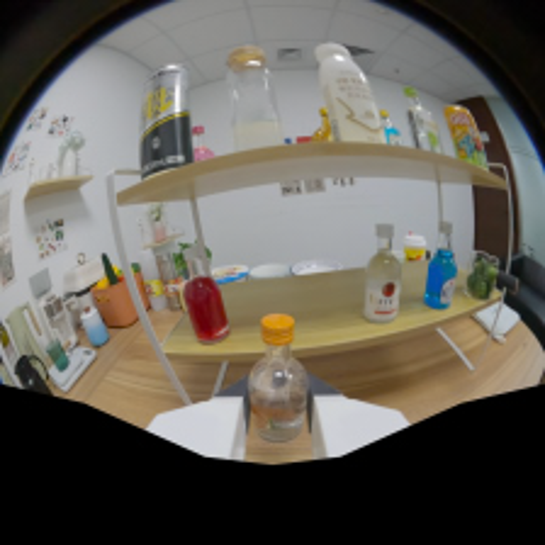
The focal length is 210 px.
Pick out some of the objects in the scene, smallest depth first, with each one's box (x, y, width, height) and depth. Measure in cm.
blue liquid bottle: [423, 221, 34, 88], 17.8 cm
clear bottle with white label: [363, 224, 38, 100], 17.9 cm
red liquid bottle: [185, 246, 44, 97], 19.4 cm
light blue bottle: [380, 109, 21, 37], 21.4 cm
wooden two-tier shelf: [117, 144, 389, 219], 24.3 cm
orange bag: [90, 272, 61, 56], 53.4 cm
white bottle: [141, 248, 27, 63], 63.6 cm

